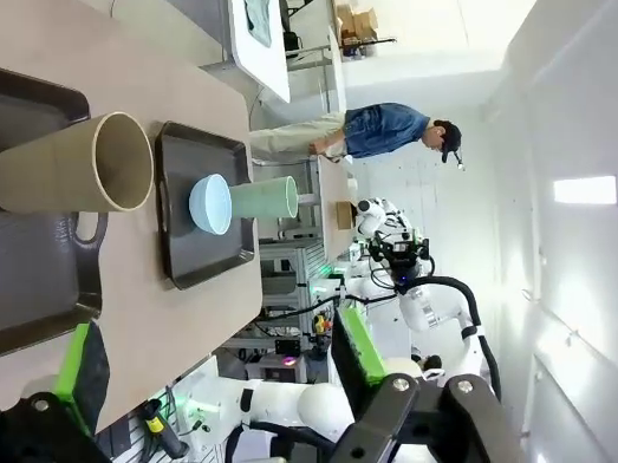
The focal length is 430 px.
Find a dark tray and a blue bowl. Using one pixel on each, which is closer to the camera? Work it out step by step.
Dark tray: at (17, 282), depth: about 40.8 cm
Blue bowl: at (210, 196), depth: about 76.6 cm
Compare the depths: 40.8 < 76.6
Closer to the camera: dark tray
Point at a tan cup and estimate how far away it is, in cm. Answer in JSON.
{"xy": [90, 167], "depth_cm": 31.9}
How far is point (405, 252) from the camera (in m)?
1.053
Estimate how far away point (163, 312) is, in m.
0.685
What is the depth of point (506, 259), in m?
4.508
